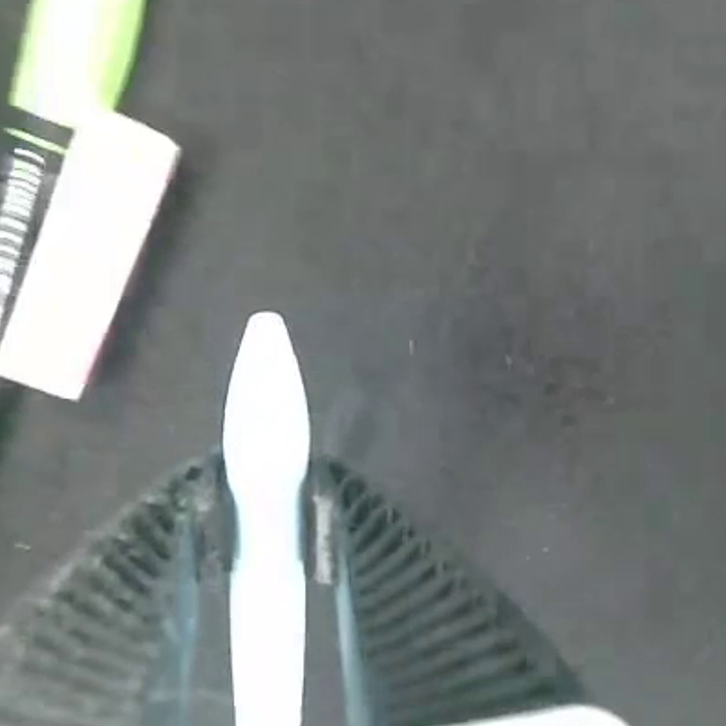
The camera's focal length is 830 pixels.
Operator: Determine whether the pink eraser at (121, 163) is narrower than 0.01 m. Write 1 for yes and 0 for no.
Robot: 0
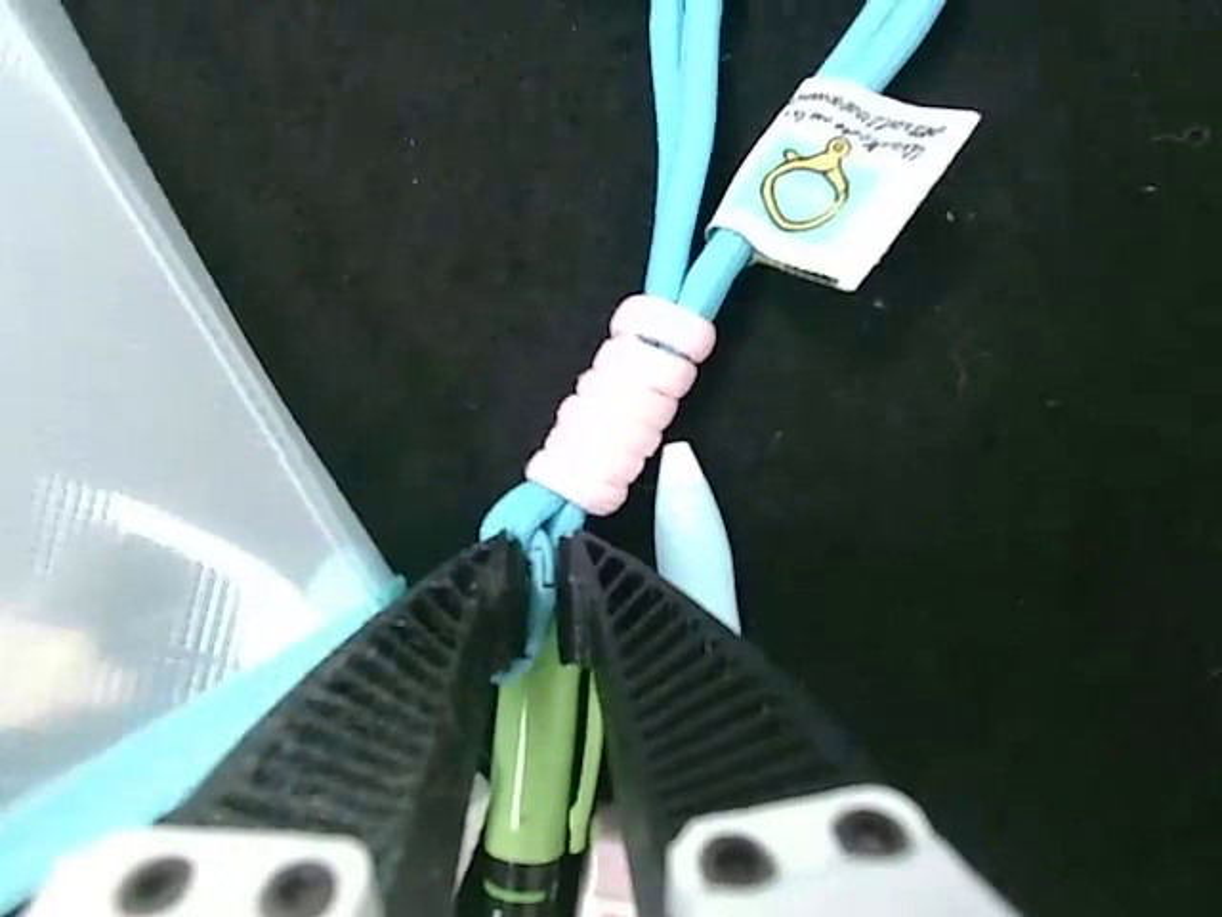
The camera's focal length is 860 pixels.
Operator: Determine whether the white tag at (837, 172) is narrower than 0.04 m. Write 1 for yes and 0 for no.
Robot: 1
